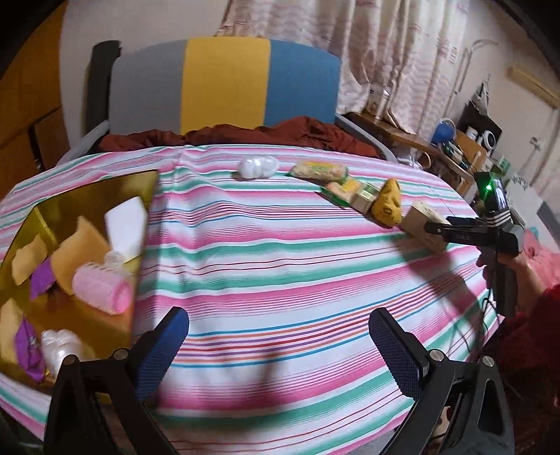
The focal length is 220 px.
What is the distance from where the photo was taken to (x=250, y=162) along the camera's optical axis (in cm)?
32.9

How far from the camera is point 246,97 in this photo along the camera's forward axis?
2.564 feet

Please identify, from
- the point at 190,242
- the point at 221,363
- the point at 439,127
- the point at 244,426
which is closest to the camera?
the point at 244,426

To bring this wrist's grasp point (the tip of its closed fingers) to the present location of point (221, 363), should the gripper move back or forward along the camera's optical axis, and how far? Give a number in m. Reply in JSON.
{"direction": "forward", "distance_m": 0.026}

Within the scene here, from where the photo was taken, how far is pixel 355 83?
968 mm

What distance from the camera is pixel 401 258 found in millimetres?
287

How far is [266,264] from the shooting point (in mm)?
237

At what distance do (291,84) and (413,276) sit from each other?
37.66 inches

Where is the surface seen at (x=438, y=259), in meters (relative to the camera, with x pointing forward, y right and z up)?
(0.303, 0.284, -0.026)

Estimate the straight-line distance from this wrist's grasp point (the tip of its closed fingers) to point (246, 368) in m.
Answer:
0.079

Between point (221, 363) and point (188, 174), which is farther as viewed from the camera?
point (188, 174)

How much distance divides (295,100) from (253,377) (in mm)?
1054

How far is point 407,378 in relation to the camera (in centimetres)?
6.4

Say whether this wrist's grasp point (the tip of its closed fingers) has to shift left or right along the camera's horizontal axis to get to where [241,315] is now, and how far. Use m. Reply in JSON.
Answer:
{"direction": "left", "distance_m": 0.034}

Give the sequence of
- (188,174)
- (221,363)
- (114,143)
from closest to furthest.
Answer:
(221,363) → (188,174) → (114,143)

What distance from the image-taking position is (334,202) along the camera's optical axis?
1.164 ft

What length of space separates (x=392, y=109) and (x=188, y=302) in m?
1.432

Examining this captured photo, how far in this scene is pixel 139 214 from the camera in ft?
0.752

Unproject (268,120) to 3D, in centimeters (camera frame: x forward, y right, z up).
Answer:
(87.8, -4.7, 57.4)

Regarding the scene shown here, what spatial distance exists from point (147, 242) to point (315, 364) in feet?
0.761

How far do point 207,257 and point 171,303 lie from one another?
6.7 cm

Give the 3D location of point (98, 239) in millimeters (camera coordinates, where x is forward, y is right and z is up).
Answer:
(175, -198, 6)

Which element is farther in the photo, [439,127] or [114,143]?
[439,127]

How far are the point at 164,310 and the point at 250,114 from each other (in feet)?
3.040

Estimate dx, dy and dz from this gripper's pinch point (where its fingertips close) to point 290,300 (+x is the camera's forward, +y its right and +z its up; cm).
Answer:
(8.0, 1.2, -2.2)

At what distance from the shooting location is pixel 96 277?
0.148 meters

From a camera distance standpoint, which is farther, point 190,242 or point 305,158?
point 305,158
